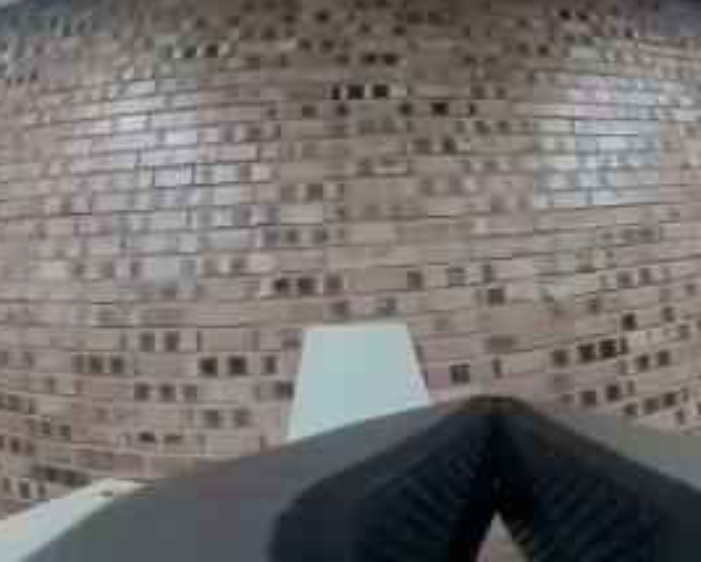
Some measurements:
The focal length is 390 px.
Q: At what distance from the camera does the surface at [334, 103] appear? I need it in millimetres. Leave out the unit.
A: 1063
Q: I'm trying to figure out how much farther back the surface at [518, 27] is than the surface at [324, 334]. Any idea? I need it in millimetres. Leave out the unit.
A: 501
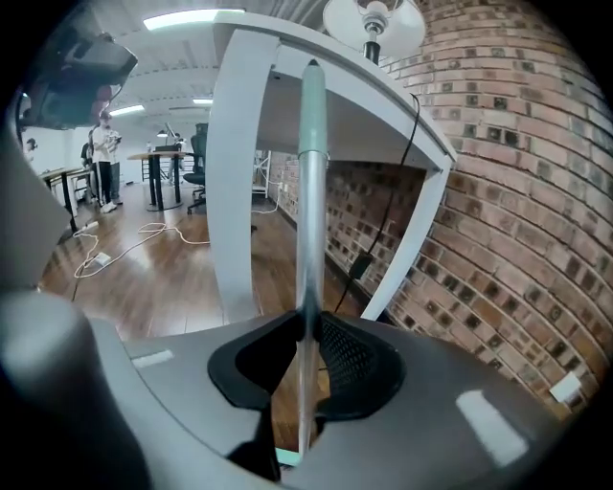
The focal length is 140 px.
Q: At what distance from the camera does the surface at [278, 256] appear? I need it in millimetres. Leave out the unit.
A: 1024
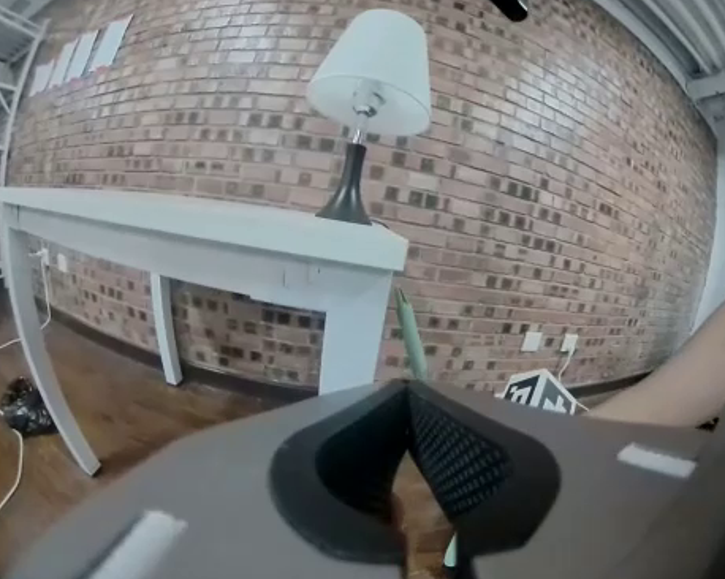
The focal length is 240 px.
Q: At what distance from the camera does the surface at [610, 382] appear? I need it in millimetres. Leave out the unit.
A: 986
